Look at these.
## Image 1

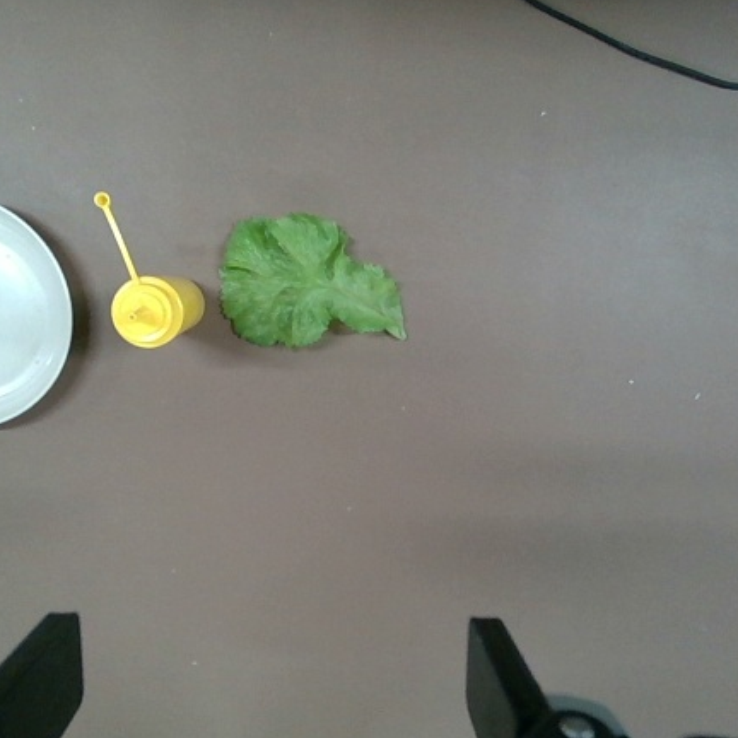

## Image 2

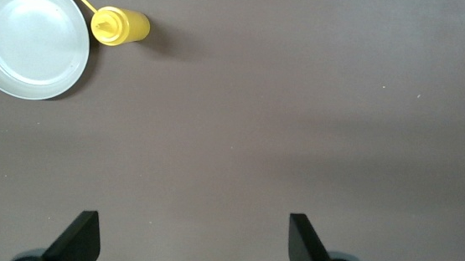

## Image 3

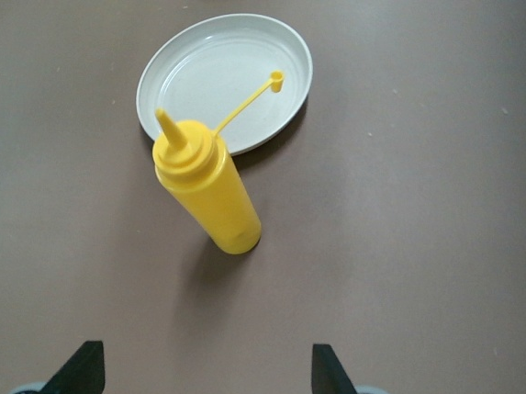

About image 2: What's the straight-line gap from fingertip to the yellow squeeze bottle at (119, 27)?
29.5 cm
